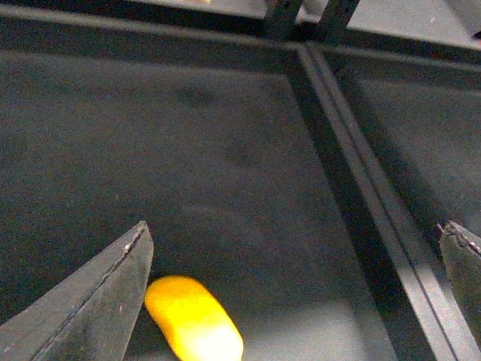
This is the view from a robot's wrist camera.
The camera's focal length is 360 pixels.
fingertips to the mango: 7.6 centimeters left, 24.9 centimeters down, 14.4 centimeters forward.
